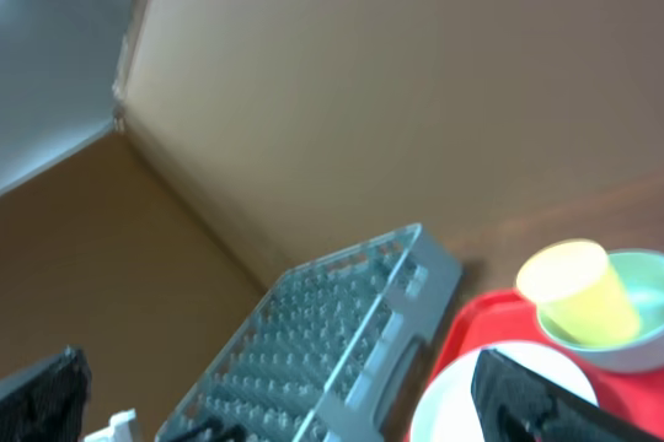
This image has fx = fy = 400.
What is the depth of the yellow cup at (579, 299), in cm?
34.9
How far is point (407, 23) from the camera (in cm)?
55.4
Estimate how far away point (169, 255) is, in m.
1.060
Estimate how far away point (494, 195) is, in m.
0.653
